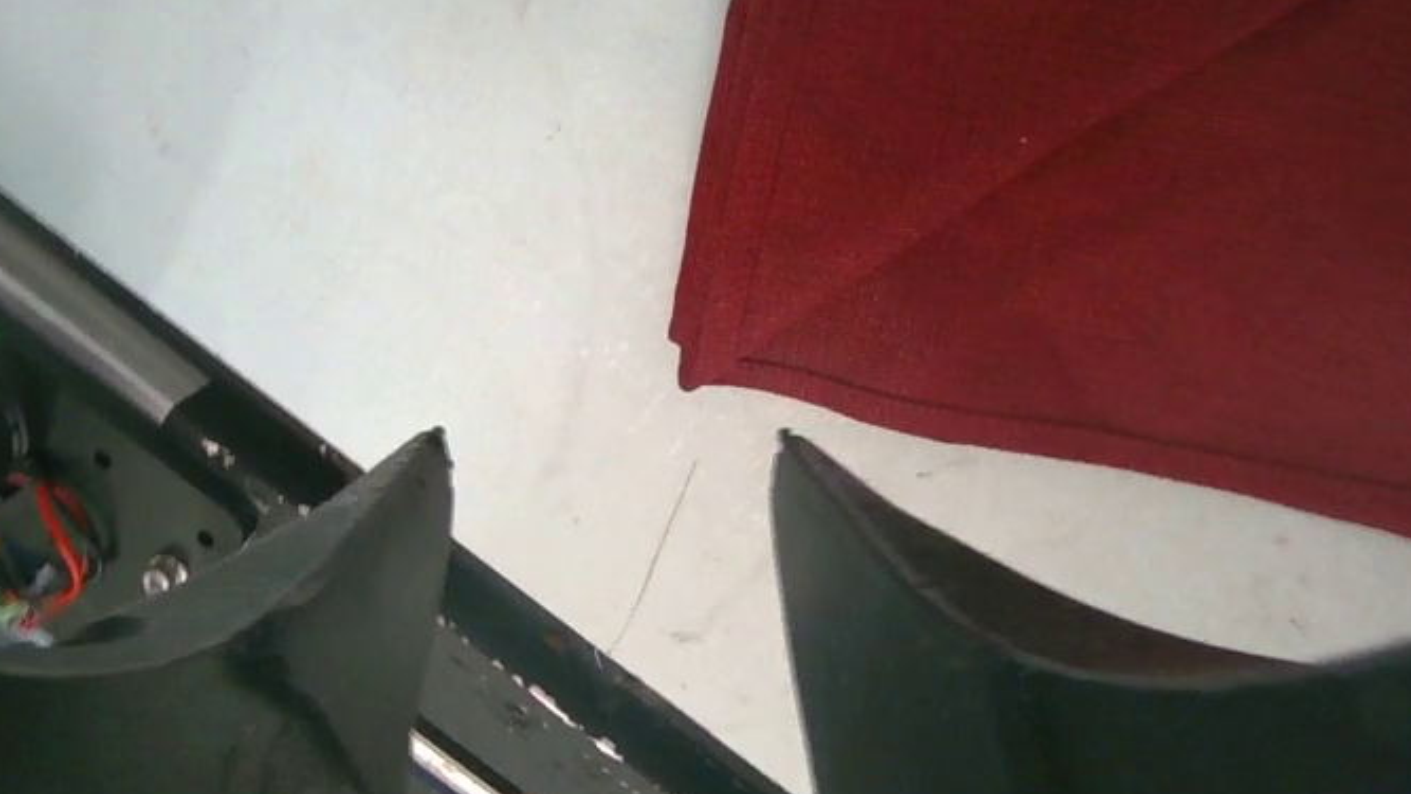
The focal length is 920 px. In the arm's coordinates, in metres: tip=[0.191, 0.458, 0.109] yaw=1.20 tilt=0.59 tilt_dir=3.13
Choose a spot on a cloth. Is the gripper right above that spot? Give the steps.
Cloth: pixel (1101, 223)
Where the gripper would land: (693, 300)
Error right in the picture ≈ 0.093 m
Error up in the picture ≈ 0.023 m
Picture right, in the arm's axes = (cos(yaw), sin(yaw)) = (cos(1.20), sin(1.20)) = (0.362, 0.932)
Picture up, in the arm's axes = (-sin(yaw), cos(yaw)) = (-0.932, 0.362)
Move = error right * picture right + error up * picture up = 0.093 * (0.362, 0.932) + 0.023 * (-0.932, 0.362) = (0.012, 0.095) m
Goal = tip + move = (0.191, 0.458) + (0.012, 0.095) = (0.203, 0.553) m
Distance to move = sqrt(0.012^2 + 0.095^2) = 0.096 m
Lined up (within 0.02 m)? 0.096 >= 0.02, so no
